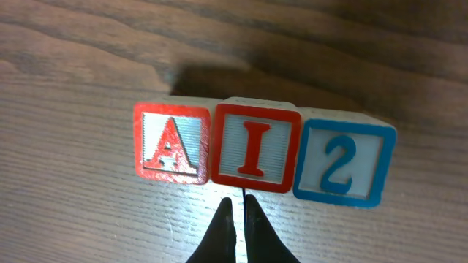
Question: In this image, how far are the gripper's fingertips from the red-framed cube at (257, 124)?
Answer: Approximately 0.041 m.

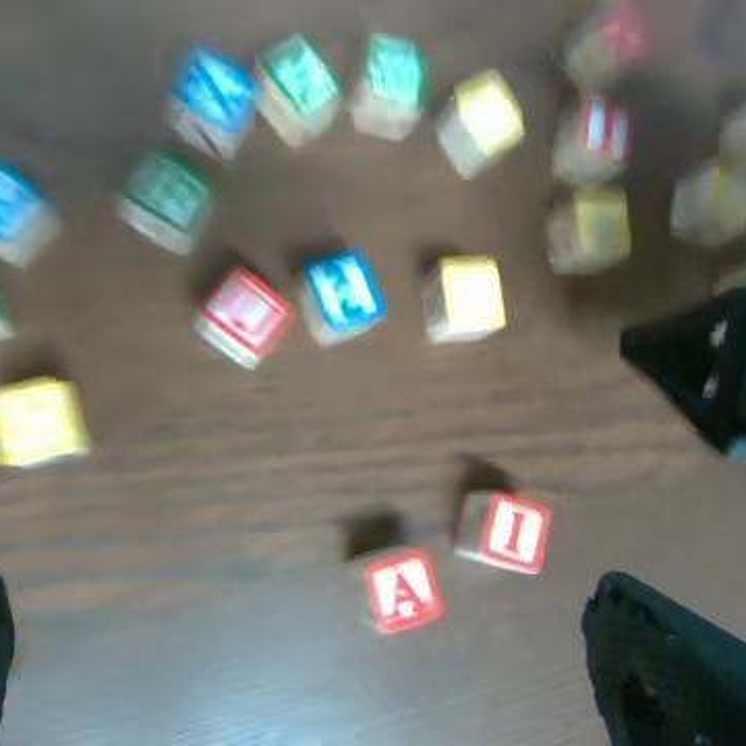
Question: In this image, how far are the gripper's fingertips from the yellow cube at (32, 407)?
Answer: Approximately 0.214 m.

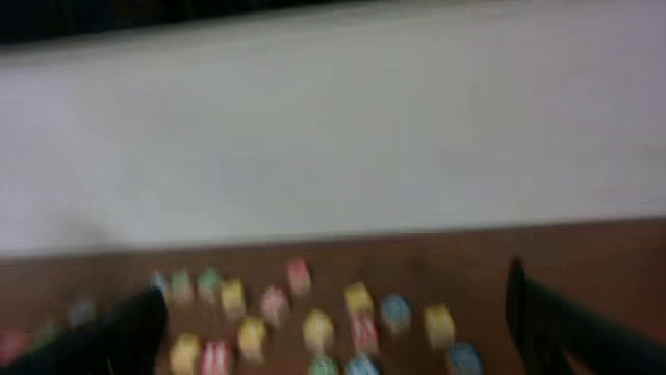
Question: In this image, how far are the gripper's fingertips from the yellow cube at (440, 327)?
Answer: Approximately 0.406 m.

